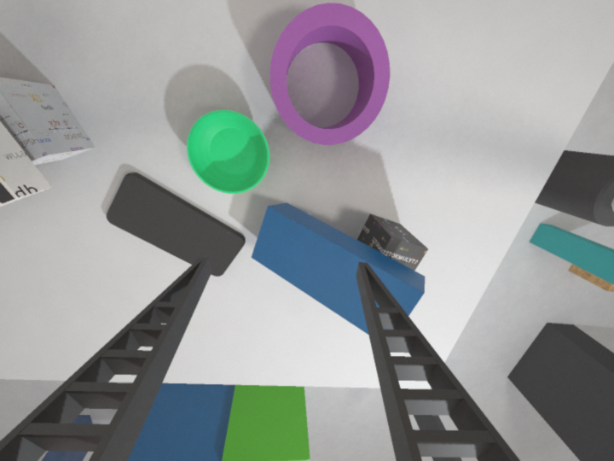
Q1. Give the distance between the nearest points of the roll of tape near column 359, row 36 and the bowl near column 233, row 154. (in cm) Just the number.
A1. 2

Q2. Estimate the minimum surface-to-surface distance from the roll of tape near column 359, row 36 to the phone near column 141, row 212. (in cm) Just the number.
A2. 14

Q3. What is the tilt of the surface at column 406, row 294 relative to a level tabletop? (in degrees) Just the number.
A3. 33

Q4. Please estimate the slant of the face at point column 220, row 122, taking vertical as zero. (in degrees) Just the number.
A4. 43

